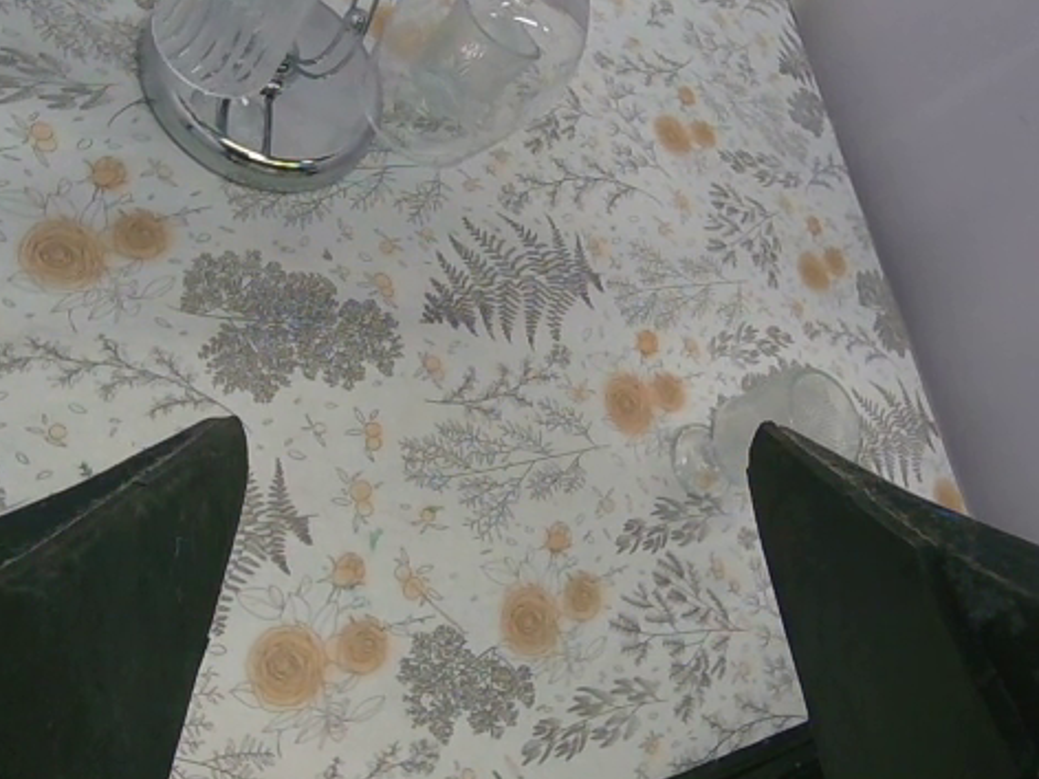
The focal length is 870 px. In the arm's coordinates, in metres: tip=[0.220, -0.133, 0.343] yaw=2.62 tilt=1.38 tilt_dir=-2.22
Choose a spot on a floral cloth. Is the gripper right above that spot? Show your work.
Floral cloth: at (487, 628)
Spot straight below the gripper: (122, 642)
Error right in the picture ~ 0.192 m
Error up in the picture ~ 0.023 m
Picture right, in the arm's axes = (cos(yaw), sin(yaw)) = (cos(2.62), sin(2.62)) = (-0.867, 0.498)
Picture up, in the arm's axes = (-sin(yaw), cos(yaw)) = (-0.498, -0.867)
Move = error right * picture right + error up * picture up = 0.192 * (-0.867, 0.498) + 0.023 * (-0.498, -0.867) = (-0.178, 0.076) m
Goal = tip + move = (0.220, -0.133) + (-0.178, 0.076) = (0.042, -0.057) m
Length of the move = sqrt((-0.178)**2 + 0.076**2) = 0.194 m
Lined up (within 0.02 m)? 0.194 >= 0.02, so no
